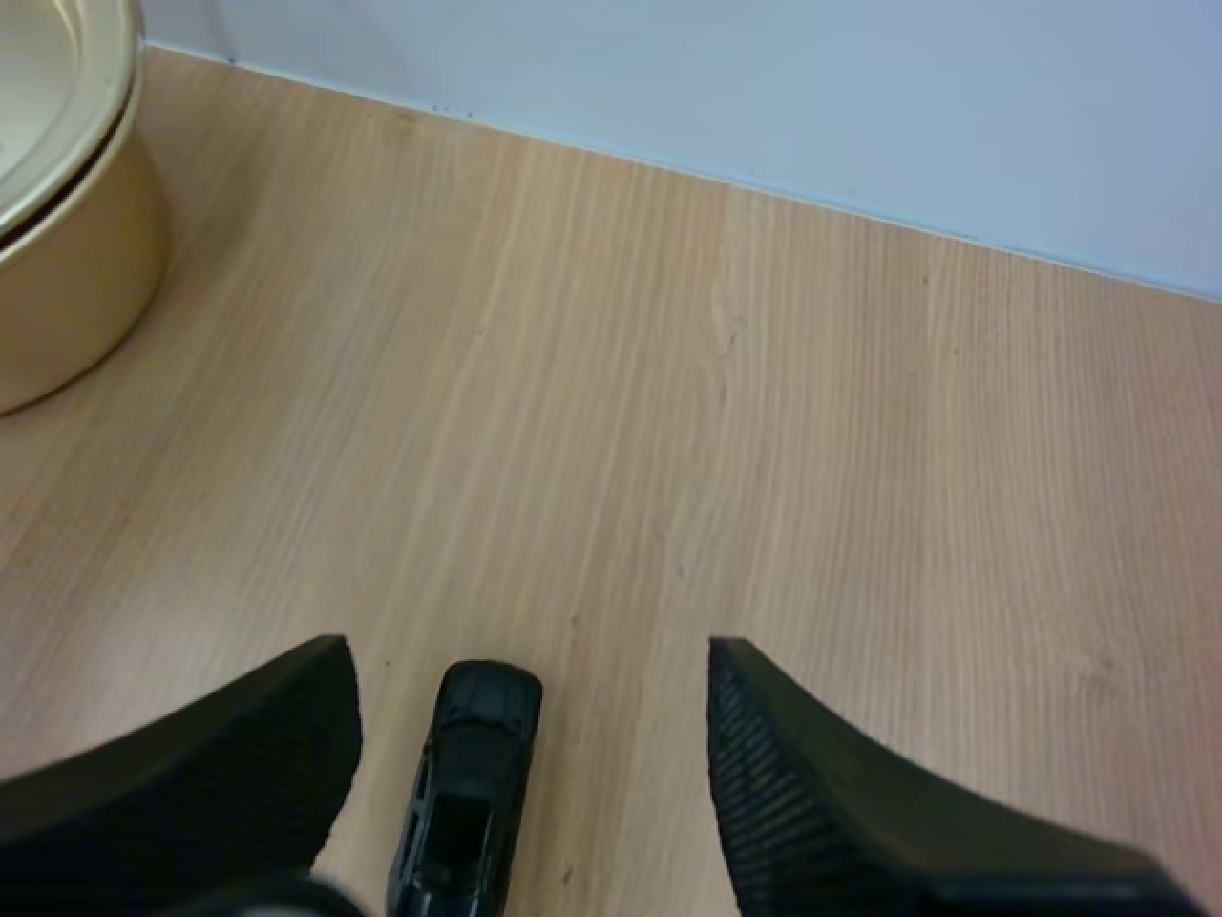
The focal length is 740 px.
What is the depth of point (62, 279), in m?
0.192
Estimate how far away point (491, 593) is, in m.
0.218
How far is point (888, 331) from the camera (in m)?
0.274
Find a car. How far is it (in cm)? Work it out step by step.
Pixel: (466, 784)
Edge pixels: (415, 783), (522, 803)
Apparent size = √((522 - 415)² + (803 - 783)²) = 109 px
Actual size ≈ 2.7 cm
Distance = focal length · actual size / apparent size = 740 · 2.7 / 109 = 18.3 cm
